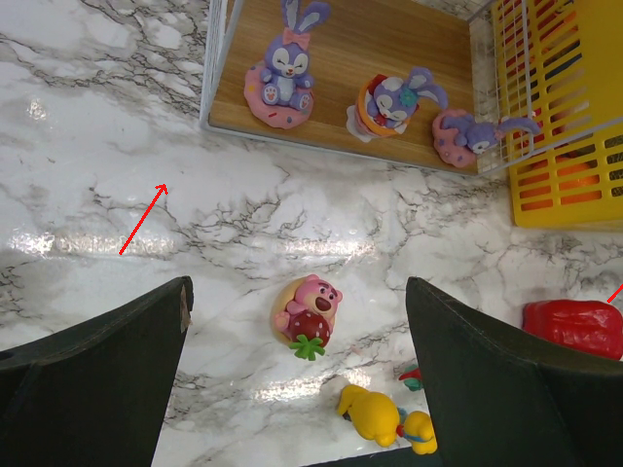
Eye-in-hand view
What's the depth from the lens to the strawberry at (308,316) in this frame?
11.3 inches
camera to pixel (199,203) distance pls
12.3 inches
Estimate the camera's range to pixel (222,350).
12.0 inches
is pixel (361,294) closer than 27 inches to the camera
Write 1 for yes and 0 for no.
1
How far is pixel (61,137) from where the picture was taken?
11.0 inches
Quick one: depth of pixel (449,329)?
4.0 inches
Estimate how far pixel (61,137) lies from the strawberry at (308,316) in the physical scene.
8.9 inches
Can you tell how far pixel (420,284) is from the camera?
5.2 inches
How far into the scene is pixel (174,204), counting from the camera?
12.0 inches
